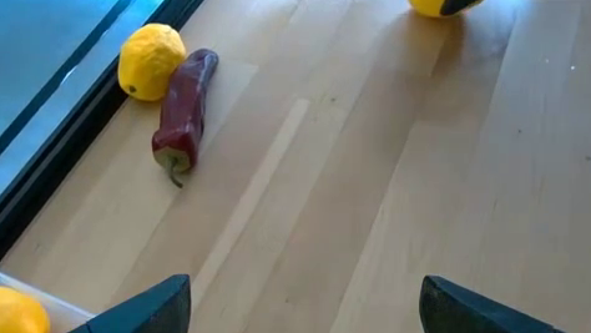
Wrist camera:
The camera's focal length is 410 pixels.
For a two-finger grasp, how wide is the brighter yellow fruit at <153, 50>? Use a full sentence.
Measured across, the brighter yellow fruit at <153, 50> comes to 4.5 centimeters.
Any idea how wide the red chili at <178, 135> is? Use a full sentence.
The red chili at <178, 135> is approximately 3.2 centimeters in width.
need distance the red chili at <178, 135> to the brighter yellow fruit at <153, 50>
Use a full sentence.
Measured in 3D, the distance from the red chili at <178, 135> to the brighter yellow fruit at <153, 50> is 8.6 centimeters.
